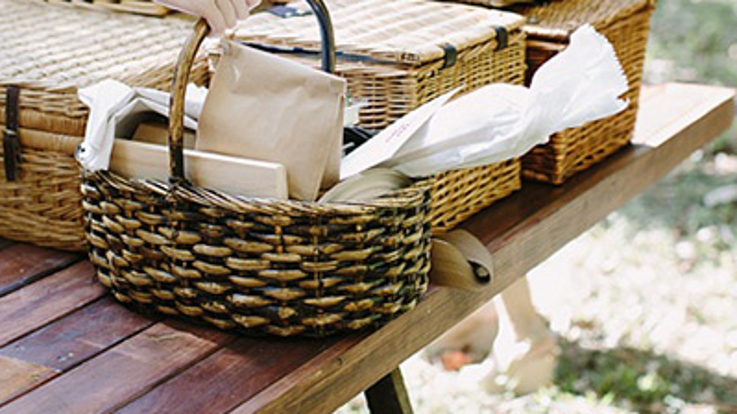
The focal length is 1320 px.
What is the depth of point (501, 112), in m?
1.493
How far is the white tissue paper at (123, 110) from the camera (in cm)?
155.3
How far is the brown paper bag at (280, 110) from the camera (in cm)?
146.4
